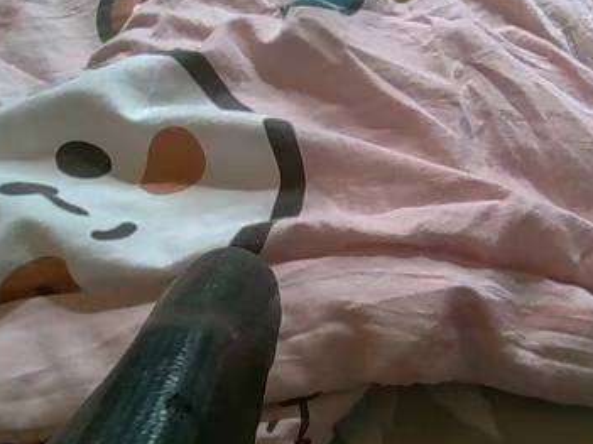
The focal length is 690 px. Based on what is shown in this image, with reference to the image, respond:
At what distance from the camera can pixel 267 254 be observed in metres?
0.219

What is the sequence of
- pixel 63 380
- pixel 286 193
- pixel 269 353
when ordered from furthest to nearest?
pixel 286 193 > pixel 63 380 > pixel 269 353

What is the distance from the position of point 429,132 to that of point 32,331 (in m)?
0.148

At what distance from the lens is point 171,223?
234mm

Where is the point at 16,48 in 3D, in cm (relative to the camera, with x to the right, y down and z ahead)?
(-14.0, -8.7, 37.1)

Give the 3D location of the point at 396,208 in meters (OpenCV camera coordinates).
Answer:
(0.034, -0.004, 0.226)

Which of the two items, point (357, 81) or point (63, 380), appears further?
point (357, 81)

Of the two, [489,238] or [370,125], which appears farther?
[370,125]

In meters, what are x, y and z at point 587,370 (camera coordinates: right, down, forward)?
(0.093, 0.048, 0.204)

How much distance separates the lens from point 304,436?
0.661 ft

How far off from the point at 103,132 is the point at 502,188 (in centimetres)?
14.7

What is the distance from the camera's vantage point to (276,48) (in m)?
0.279

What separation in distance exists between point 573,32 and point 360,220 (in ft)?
0.470

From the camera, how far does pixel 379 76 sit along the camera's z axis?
0.862 feet

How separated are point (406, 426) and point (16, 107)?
0.190 metres

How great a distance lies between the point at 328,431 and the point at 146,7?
0.218 meters

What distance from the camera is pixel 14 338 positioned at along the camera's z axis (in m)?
0.217

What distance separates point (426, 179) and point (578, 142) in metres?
0.064

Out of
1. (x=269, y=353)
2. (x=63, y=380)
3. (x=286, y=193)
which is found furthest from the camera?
(x=286, y=193)

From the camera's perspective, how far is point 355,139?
0.244 metres

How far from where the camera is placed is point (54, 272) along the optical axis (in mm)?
225

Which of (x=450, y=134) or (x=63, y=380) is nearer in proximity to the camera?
(x=63, y=380)

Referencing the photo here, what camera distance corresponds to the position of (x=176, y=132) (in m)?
0.256
